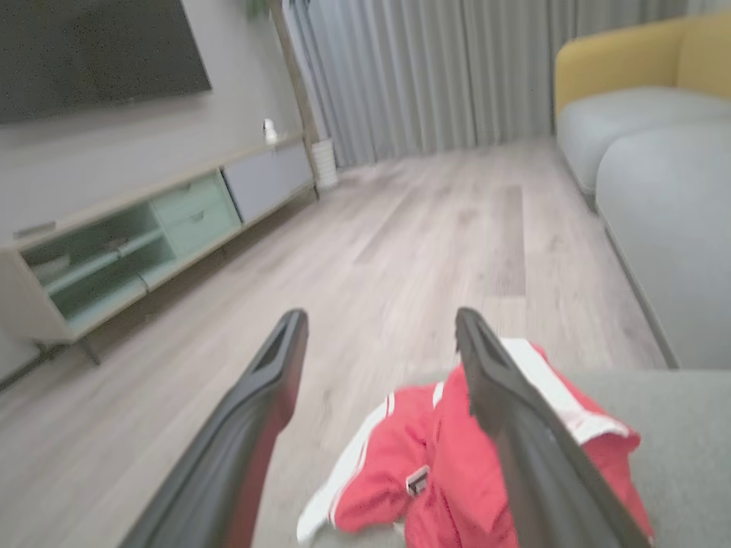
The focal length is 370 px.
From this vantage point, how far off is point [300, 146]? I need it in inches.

The depth of point [300, 146] is 107.1 in.

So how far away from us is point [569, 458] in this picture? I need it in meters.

In camera coordinates, point [569, 458] has a depth of 0.059 m.

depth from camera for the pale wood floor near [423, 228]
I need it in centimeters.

The pale wood floor near [423, 228] sits 187.7 cm from the camera.

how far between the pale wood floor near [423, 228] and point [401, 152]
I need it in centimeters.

The real-world distance between the pale wood floor near [423, 228] and point [401, 152] is approximately 206.3 cm.

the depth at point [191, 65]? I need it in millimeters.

From the lens, point [191, 65] is about 2196 mm away.

